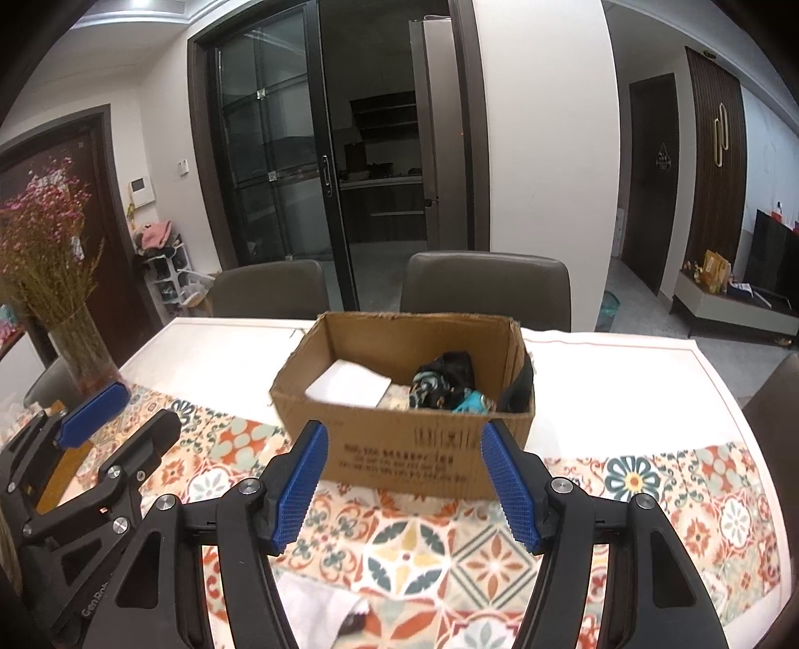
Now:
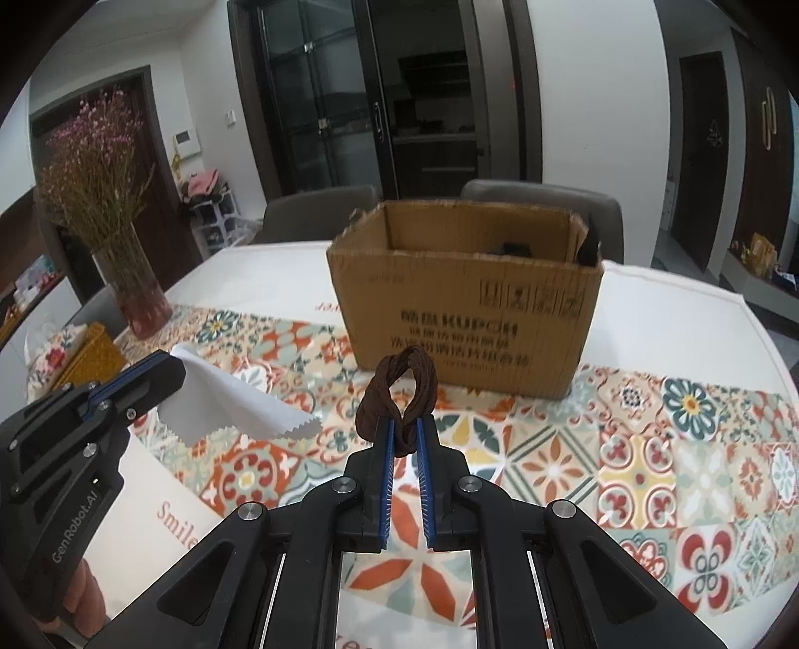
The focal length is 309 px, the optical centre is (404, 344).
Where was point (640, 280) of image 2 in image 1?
[587, 346]
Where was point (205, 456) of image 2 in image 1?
hidden
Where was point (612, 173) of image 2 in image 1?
[561, 217]
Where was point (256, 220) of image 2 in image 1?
[208, 276]
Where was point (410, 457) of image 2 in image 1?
[366, 561]
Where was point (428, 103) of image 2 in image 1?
[378, 145]
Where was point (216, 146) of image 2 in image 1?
[170, 196]
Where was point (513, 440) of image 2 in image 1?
[457, 542]
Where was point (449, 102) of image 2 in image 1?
[399, 144]
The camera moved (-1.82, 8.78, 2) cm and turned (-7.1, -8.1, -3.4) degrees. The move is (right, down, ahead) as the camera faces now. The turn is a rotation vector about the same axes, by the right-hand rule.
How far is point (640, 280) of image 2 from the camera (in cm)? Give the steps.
Match in image 1: (587, 346)
Lens distortion: too large to triangulate
Depth by eye ≈ 44.0 cm
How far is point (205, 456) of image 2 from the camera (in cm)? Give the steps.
Match in image 1: hidden, so can't triangulate
Depth by eye ≈ 28.7 cm
